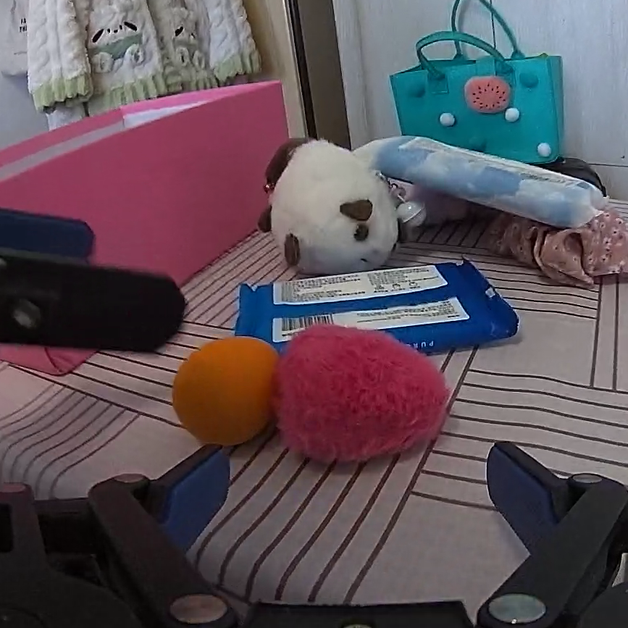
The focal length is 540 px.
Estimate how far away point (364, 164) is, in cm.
31.5
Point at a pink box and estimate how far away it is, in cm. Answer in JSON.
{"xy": [164, 177], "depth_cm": 31.6}
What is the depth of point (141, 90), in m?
1.026
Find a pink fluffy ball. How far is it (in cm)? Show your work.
Location: (353, 393)
Endpoints: (274, 393), (448, 393)
Apparent size = 448 - 274 = 174 px
Physical size ≈ 6.2 cm
Depth = focal length * physical size / apparent size = 540 * 6.2 / 174 = 19.2 cm
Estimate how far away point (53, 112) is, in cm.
94.9
